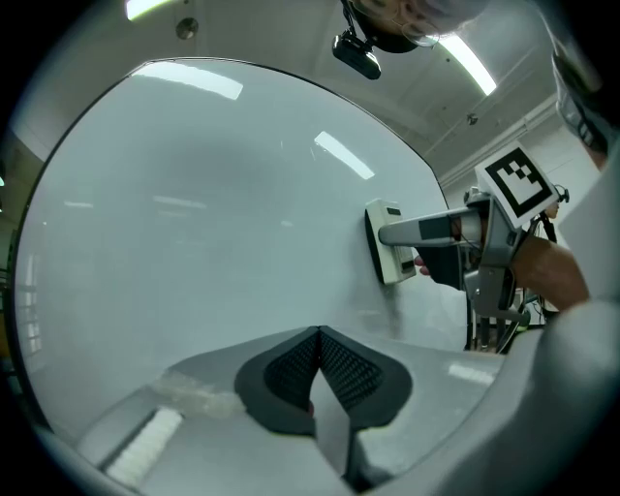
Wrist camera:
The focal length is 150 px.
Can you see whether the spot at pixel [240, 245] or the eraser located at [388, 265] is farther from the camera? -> eraser located at [388, 265]
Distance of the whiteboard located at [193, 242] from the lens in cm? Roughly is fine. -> 11
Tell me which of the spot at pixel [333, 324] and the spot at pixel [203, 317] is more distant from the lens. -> spot at pixel [333, 324]
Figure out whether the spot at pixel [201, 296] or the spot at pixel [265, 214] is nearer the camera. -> spot at pixel [201, 296]
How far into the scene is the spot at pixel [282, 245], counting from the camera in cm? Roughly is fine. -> 15
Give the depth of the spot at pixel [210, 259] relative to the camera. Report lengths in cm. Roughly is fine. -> 12
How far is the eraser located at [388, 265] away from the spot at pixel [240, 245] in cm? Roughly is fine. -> 17
